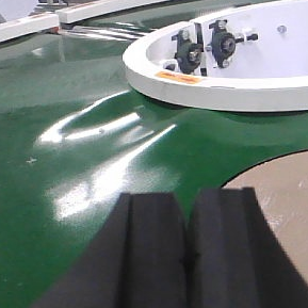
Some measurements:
The camera is separated from the spot at pixel (x=108, y=66) by 95.5 cm.
The z-distance from the camera to the spot at pixel (x=306, y=185) is 39.7 cm.
From the lens, the spot at pixel (x=173, y=35) is about 100.2 cm away.
The estimated distance from the spot at pixel (x=173, y=35) to the spot at pixel (x=108, y=66) is 14.8 cm.
